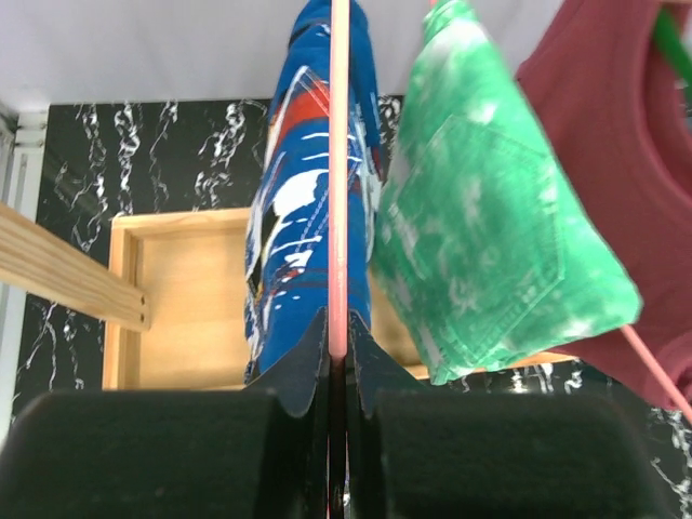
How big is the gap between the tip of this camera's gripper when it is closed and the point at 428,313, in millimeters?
232

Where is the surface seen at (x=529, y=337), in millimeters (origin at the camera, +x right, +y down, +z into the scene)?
(116, 48, 268)

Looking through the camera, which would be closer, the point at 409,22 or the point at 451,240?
the point at 451,240

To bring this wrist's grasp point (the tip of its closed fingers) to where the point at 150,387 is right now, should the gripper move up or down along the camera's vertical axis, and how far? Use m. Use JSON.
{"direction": "down", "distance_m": 0.133}

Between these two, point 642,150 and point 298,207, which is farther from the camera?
point 642,150

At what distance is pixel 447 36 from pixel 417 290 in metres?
0.200

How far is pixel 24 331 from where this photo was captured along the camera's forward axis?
525 mm

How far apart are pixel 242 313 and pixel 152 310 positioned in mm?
114

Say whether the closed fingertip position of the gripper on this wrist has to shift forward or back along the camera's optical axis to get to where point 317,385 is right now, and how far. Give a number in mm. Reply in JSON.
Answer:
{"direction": "back", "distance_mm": 69}

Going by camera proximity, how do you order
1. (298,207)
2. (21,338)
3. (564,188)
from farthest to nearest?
(21,338)
(564,188)
(298,207)

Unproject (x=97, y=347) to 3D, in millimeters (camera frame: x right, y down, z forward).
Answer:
(-315, 106, 527)

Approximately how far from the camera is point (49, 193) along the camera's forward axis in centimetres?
58.0

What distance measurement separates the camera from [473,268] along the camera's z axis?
290 millimetres

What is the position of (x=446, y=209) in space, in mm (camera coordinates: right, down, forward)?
(71, -39, 302)

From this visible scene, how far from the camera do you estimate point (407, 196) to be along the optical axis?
34.6 centimetres

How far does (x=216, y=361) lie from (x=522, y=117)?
440 mm

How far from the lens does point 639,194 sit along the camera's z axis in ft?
1.016

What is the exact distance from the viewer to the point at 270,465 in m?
0.036

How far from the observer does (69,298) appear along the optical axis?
359 millimetres

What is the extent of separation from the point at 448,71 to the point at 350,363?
243 millimetres

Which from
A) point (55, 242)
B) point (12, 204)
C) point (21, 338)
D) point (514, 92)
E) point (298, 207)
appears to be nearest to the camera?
point (298, 207)

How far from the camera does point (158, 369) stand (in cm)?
52.1

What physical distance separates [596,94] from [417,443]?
14.40 inches

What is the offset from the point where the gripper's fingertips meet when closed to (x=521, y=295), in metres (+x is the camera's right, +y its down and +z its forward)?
(0.108, 0.000, 0.107)

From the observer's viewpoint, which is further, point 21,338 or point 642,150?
point 21,338

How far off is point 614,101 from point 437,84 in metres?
0.136

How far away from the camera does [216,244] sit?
57.3 centimetres
